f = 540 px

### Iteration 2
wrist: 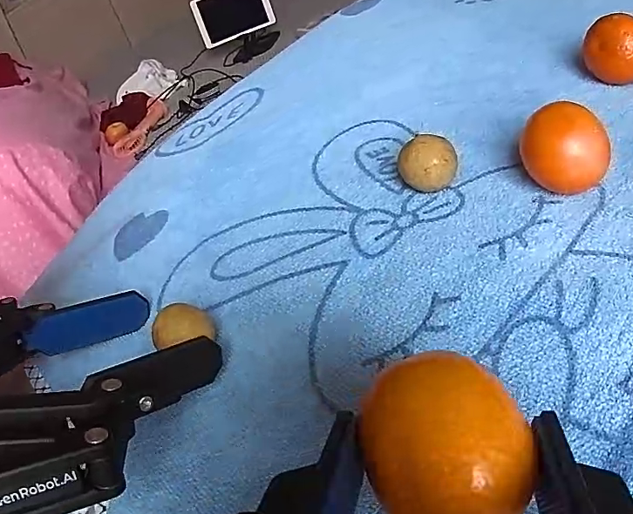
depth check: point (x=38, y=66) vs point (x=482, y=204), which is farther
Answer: point (x=38, y=66)
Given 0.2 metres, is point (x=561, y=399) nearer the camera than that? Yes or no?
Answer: yes
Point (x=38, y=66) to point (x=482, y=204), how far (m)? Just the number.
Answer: 2.288

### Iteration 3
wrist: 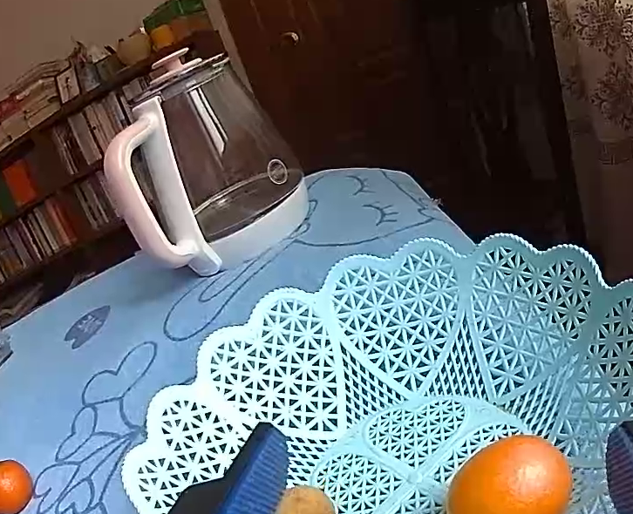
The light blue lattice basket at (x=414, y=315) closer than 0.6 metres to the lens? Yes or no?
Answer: yes
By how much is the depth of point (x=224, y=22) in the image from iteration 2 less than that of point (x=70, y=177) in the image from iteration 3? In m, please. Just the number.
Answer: 0.568

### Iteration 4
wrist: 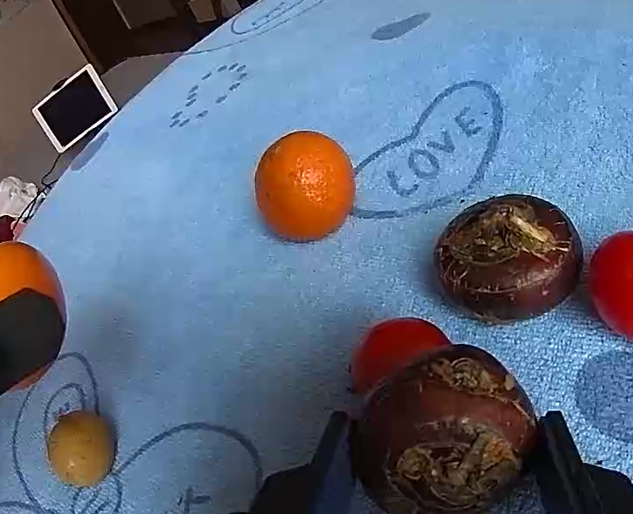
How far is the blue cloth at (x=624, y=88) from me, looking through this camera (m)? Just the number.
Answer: 0.181
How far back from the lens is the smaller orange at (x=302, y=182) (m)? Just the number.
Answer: 0.184
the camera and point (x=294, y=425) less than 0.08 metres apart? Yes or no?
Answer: no
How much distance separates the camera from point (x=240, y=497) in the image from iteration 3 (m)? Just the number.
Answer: 0.092
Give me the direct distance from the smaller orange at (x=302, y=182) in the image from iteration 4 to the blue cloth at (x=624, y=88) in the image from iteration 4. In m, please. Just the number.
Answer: 0.132

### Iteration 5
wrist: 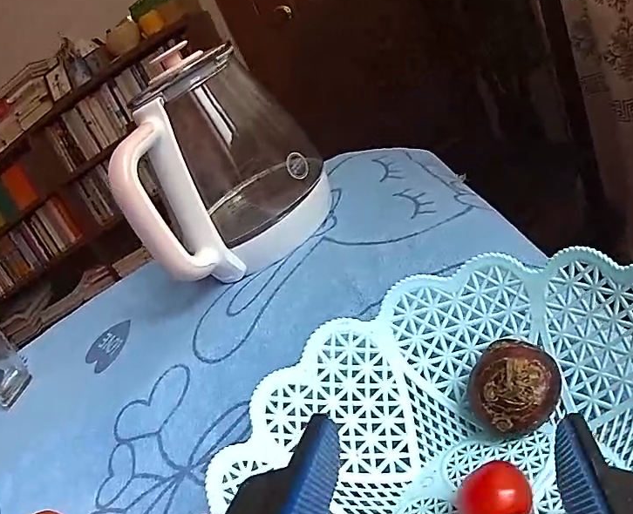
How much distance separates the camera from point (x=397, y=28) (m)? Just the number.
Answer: 1.864
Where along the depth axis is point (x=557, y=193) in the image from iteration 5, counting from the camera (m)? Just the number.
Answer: 1.220
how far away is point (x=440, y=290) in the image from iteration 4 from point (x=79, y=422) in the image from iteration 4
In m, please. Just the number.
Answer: 0.134
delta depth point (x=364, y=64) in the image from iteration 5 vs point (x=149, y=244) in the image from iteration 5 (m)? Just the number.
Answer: 1.520
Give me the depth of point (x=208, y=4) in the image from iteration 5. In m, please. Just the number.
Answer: 1.884
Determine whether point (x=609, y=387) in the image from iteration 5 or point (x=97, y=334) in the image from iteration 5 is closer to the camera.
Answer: point (x=609, y=387) in the image from iteration 5
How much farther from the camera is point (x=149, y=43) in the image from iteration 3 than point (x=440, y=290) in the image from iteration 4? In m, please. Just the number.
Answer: 1.656
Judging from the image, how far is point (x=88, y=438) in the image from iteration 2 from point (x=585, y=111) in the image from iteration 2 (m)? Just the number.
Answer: 0.206
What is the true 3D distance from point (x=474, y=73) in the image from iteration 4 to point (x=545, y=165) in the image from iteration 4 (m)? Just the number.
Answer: 0.077
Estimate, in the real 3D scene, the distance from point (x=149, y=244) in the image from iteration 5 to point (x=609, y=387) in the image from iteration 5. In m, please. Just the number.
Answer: 0.346
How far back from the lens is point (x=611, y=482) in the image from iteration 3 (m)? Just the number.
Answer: 0.092
